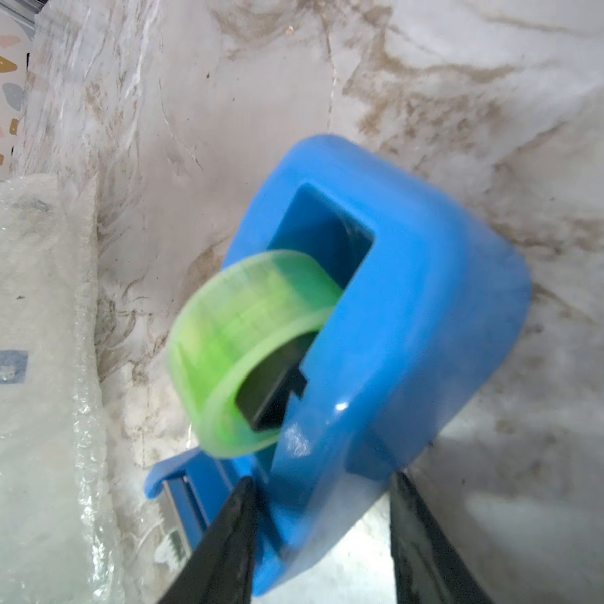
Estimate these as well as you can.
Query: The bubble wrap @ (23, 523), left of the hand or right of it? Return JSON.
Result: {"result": "left"}
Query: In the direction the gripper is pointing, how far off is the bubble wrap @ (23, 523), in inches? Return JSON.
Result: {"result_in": 2.0}
